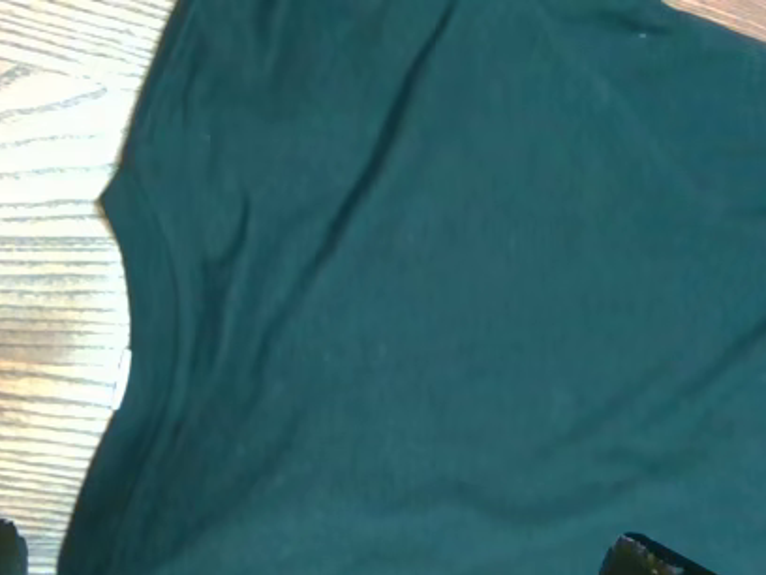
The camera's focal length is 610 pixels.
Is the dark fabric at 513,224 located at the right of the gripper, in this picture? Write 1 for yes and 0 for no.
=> 1
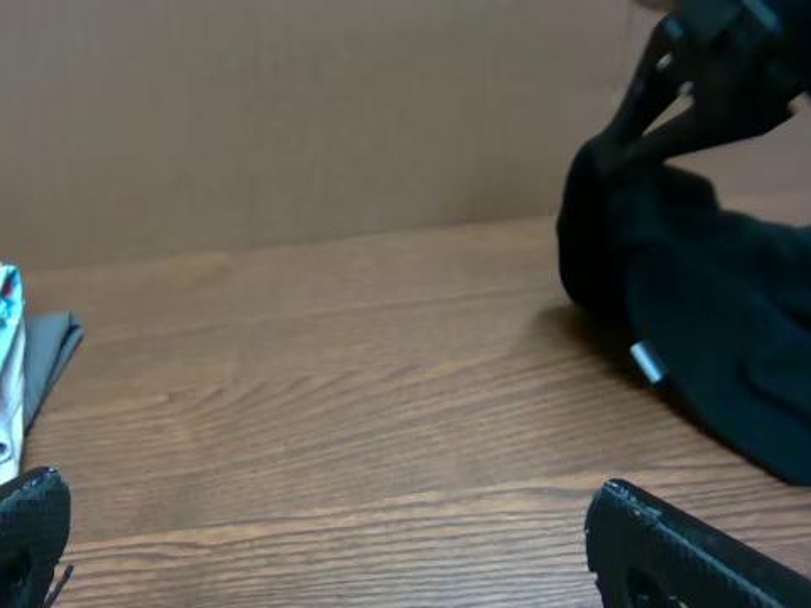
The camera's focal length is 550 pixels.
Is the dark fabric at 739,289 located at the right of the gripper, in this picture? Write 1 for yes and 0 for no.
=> 1
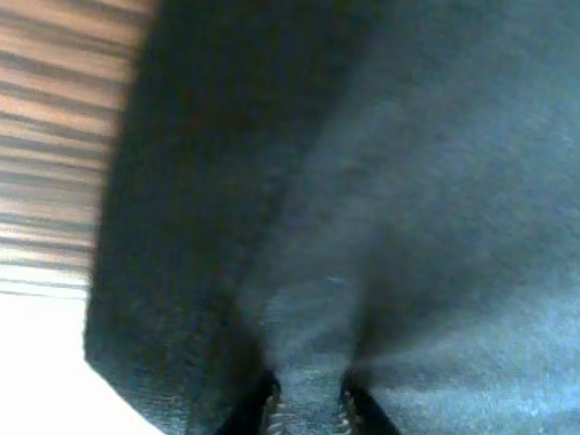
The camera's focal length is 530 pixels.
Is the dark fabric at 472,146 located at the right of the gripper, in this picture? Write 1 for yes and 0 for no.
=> 1
